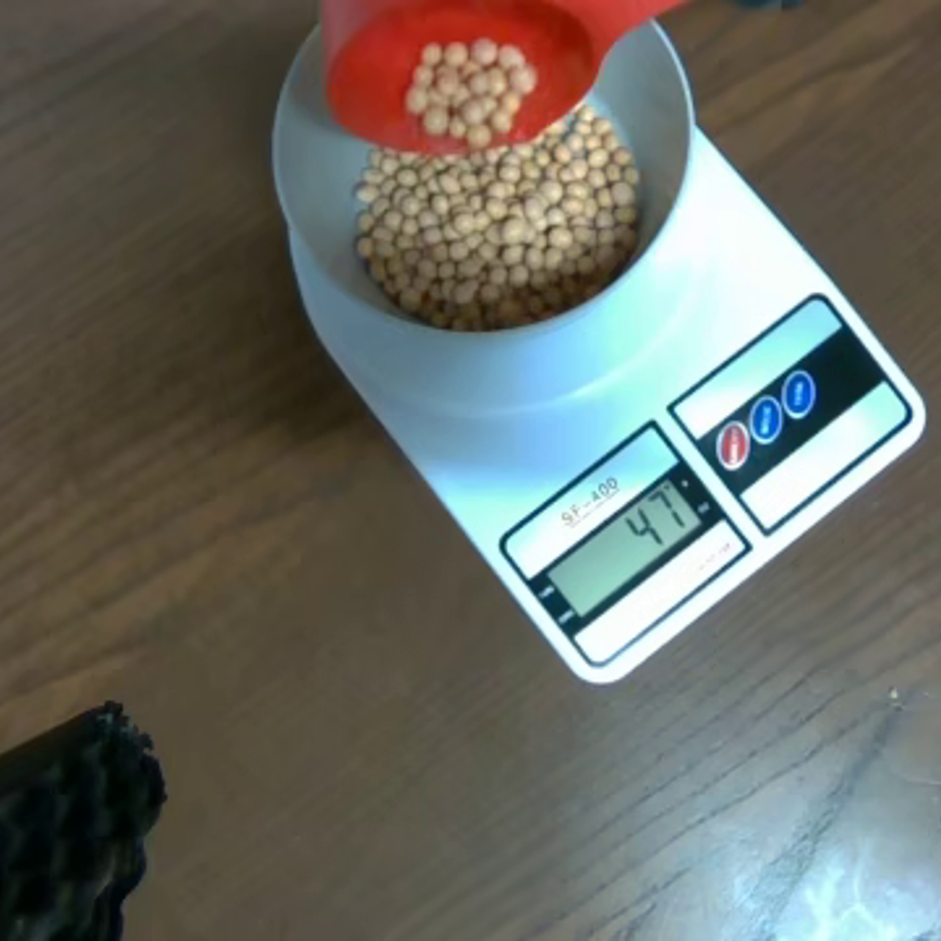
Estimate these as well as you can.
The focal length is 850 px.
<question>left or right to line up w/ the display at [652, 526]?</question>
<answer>Right, I think.</answer>
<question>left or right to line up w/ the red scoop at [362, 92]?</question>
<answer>Left, I think.</answer>
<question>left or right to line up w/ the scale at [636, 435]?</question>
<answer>Right, I think.</answer>
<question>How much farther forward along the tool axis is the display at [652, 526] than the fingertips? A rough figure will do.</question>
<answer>Something like 18 centimetres.</answer>
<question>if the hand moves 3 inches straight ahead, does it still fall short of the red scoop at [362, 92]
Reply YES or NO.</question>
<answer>YES.</answer>
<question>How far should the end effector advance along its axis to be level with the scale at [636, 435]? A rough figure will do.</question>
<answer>19 centimetres.</answer>
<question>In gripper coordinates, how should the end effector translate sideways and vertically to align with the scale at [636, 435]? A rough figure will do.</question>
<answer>Move the gripper 3 centimetres right and 4 centimetres down.</answer>
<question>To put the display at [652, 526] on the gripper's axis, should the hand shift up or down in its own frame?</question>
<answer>The gripper should go down.</answer>
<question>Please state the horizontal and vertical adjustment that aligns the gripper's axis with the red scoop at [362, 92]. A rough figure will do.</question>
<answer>You'd move 5 centimetres left and 6 centimetres up.</answer>
